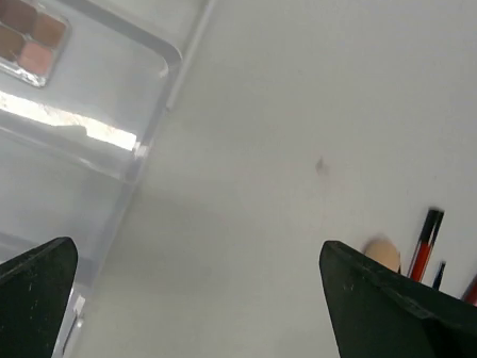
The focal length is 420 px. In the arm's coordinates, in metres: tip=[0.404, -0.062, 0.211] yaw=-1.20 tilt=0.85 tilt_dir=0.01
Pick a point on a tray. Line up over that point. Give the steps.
Tray: at (148, 97)
Going straight down, the gripper lands at: (117, 197)
Error right in the picture ≈ 0.024 m
Error up in the picture ≈ 0.076 m
Picture right, in the arm's axes = (cos(yaw), sin(yaw)) = (cos(-1.20), sin(-1.20)) = (0.362, -0.932)
Picture up, in the arm's axes = (-sin(yaw), cos(yaw)) = (0.932, 0.362)
Move = error right * picture right + error up * picture up = 0.024 * (0.362, -0.932) + 0.076 * (0.932, 0.362) = (0.080, 0.005) m
New position = tip + move = (0.404, -0.062) + (0.080, 0.005) = (0.484, -0.057) m
Distance to move = sqrt(0.080^2 + 0.005^2) = 0.080 m
Lined up before moving (within 0.02 m)? 0.080 >= 0.02, so no
